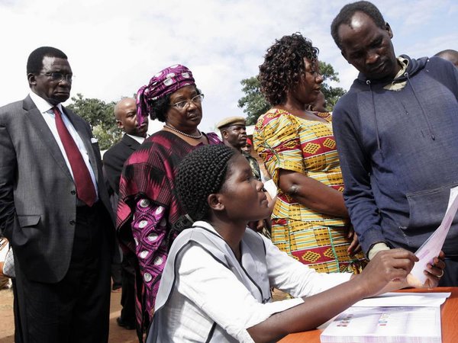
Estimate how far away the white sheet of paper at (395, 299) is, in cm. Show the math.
Endpoints: (361, 300), (446, 299)
True size ≈ 28.2 cm
Size in the image = √((446 − 361)² + (300 − 299)²) = 85 px
Focal length ≈ 470 px
Depth = focal length × true size ÷ size in the image = 470 × 28.2 ÷ 85 = 155.9 cm
